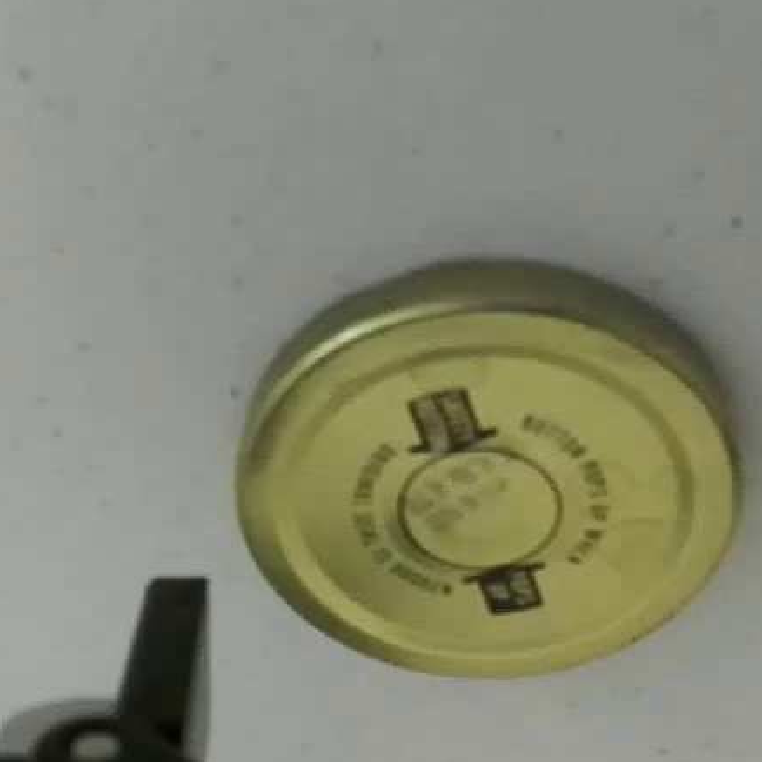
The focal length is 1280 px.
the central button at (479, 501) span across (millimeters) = 21
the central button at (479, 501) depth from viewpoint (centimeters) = 17.0
